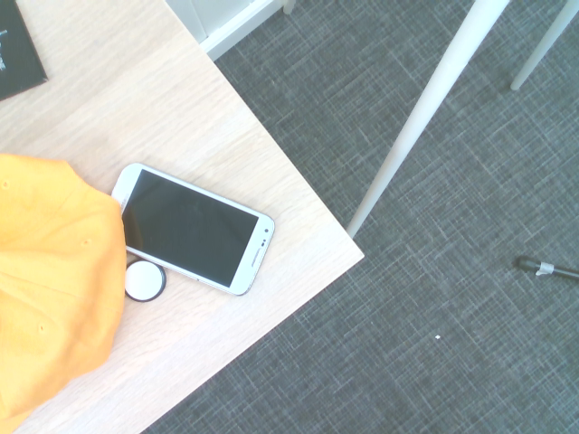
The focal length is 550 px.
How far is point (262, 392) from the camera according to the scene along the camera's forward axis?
110.2cm

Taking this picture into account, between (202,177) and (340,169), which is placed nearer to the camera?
(202,177)

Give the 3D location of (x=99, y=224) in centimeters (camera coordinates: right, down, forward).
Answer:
(-13.6, 0.9, 39.1)

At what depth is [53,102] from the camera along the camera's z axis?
44.7cm

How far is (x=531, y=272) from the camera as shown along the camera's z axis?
43.54 inches

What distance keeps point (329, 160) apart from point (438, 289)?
0.34m

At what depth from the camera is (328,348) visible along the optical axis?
1.10 m

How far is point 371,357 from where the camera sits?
1.10 m

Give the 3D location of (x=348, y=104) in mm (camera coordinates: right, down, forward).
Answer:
(121, -224, 1139)

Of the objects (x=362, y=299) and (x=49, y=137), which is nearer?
(x=49, y=137)

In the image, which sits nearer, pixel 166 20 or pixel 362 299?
pixel 166 20

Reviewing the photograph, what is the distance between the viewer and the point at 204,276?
0.43 m

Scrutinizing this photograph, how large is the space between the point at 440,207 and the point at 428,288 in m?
0.17

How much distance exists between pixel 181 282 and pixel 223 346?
0.197 ft

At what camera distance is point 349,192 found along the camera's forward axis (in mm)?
1131

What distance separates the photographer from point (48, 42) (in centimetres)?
44.8

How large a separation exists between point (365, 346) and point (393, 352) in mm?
57

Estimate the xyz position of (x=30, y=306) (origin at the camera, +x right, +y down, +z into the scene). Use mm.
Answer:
(-168, 61, 358)

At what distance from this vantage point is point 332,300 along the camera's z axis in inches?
43.67

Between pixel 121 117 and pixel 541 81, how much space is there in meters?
0.95

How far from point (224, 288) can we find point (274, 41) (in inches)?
32.84
